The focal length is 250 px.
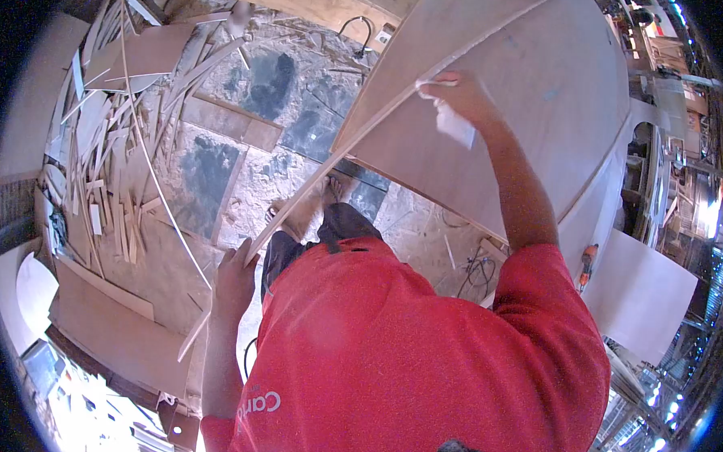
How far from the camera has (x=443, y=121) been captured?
0.371 meters

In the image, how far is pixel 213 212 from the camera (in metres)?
1.181

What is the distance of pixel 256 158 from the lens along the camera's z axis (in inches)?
46.81

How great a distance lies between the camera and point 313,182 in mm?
409

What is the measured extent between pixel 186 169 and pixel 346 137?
1.145m

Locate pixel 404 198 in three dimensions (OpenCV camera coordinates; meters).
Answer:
(0.257, -0.167, 1.463)

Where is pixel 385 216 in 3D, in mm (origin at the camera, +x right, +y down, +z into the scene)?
(141, -53, 1451)

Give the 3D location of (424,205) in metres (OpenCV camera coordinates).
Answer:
(0.395, -0.132, 1.527)

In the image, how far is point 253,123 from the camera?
112.9 centimetres

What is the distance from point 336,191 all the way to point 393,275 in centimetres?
103.4

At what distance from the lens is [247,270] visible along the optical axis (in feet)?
1.341

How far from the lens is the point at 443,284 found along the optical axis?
1757mm

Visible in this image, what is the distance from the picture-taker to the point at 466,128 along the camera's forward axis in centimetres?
38.8

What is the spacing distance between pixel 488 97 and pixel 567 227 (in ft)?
2.435

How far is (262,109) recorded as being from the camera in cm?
113.5
